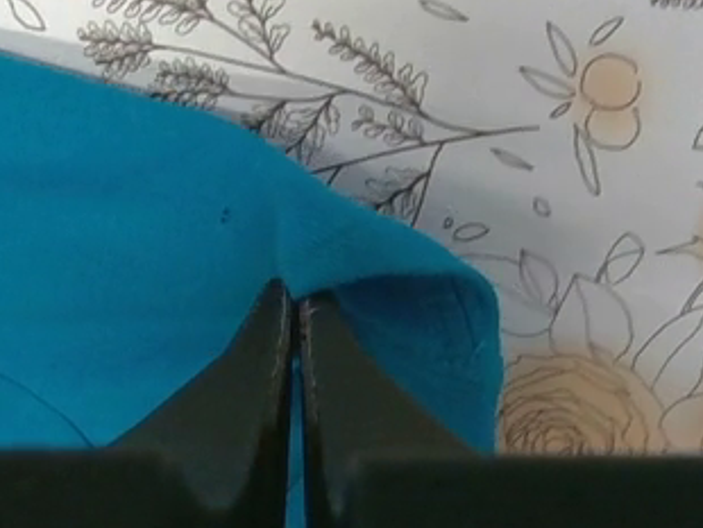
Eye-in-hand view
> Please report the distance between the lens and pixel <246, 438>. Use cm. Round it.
8 centimeters
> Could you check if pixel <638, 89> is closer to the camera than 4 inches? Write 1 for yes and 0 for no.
0
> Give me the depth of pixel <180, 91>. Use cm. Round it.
17 centimeters
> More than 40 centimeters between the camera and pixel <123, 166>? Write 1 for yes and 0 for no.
0
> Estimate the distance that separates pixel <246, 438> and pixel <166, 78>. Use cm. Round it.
11 centimeters
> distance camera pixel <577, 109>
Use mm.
165 millimeters
